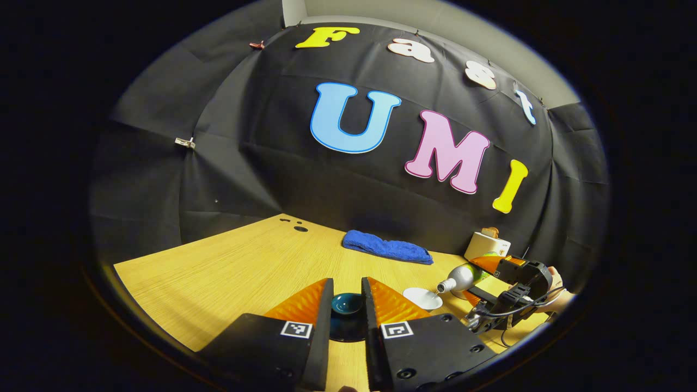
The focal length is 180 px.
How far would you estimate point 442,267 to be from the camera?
583 millimetres

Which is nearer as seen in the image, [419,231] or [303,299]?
[303,299]

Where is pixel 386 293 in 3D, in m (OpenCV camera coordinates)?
(0.025, 0.077, 0.110)

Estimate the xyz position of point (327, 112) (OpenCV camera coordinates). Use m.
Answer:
(-0.100, -0.399, 0.622)

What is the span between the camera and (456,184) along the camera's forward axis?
0.685m

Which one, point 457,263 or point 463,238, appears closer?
point 457,263

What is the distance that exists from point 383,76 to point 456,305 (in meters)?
0.964

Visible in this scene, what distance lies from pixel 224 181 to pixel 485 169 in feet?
3.875

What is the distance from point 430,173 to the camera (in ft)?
2.243

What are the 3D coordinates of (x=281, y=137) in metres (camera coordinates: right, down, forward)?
(-0.292, -0.294, 0.645)

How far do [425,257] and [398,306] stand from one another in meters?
0.589

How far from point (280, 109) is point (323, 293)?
767mm

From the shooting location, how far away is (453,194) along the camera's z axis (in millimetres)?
702

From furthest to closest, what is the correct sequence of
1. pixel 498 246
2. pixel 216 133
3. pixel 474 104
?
pixel 474 104
pixel 498 246
pixel 216 133

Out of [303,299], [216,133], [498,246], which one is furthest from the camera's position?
[498,246]

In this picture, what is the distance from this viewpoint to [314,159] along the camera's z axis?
0.687 metres

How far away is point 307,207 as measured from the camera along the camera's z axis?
76.5 centimetres

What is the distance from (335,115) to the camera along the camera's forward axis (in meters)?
0.626

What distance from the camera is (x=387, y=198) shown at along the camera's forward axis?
72.3 centimetres

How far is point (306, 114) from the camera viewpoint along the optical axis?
2.038ft

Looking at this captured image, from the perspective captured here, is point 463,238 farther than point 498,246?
Yes

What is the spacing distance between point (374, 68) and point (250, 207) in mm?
926

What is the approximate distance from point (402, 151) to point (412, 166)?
0.084m
